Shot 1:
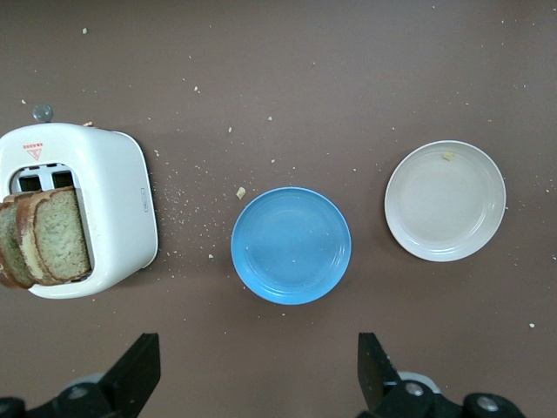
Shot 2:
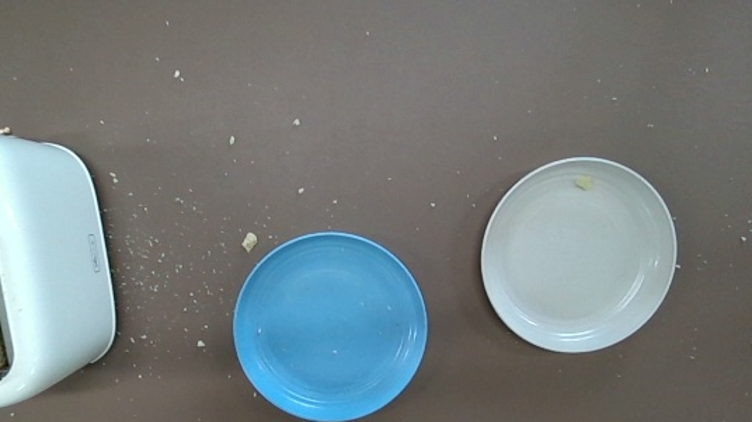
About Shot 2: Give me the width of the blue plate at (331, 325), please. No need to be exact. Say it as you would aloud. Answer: twenty centimetres
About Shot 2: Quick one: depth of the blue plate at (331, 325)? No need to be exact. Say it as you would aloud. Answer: fifty-seven centimetres
